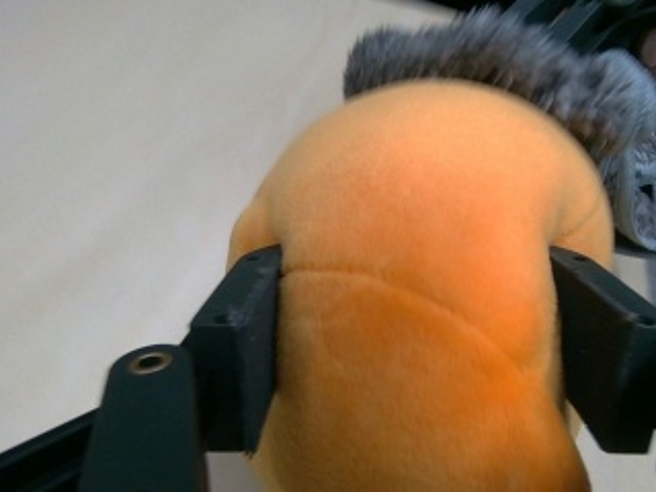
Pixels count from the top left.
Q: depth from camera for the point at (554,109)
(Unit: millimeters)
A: 128 millimeters
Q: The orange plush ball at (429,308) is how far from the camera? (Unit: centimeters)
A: 7.3 centimeters
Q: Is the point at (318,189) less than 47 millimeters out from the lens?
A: nope
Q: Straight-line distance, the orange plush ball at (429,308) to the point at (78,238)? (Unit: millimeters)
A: 198 millimeters
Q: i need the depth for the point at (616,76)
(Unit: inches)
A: 5.0 inches
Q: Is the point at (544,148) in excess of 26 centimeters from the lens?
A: nope
